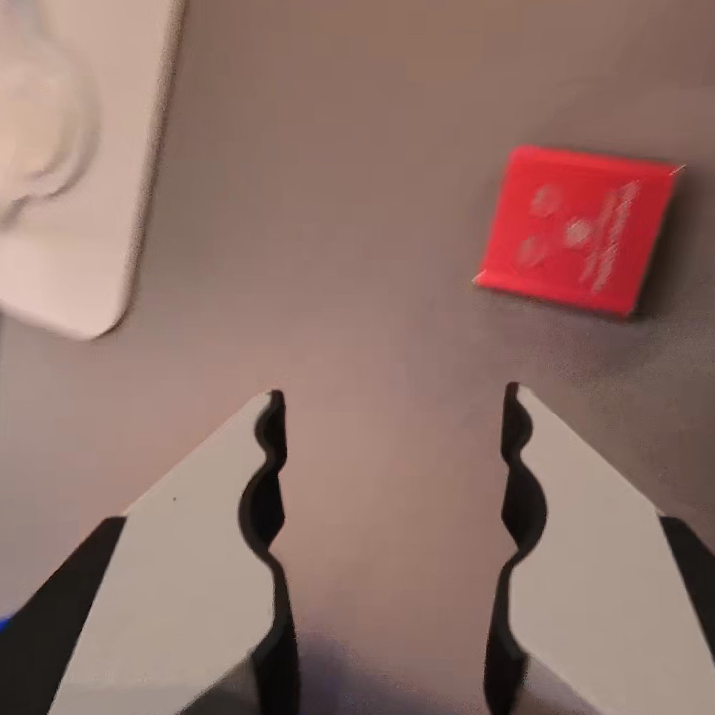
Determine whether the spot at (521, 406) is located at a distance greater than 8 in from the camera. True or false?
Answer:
false
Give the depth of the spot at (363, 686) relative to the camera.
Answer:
10.8 in
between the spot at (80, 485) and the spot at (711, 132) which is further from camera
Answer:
the spot at (80, 485)
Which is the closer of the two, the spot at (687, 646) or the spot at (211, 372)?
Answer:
the spot at (687, 646)
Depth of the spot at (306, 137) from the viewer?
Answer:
12.0 in
